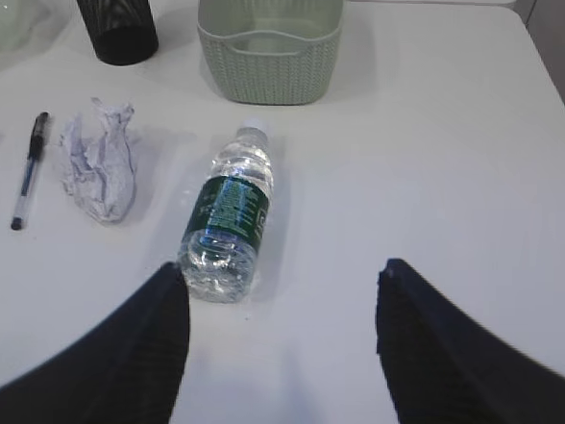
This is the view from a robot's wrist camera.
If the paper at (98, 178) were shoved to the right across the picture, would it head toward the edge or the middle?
the middle
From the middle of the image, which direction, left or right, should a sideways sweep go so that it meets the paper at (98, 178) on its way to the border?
left
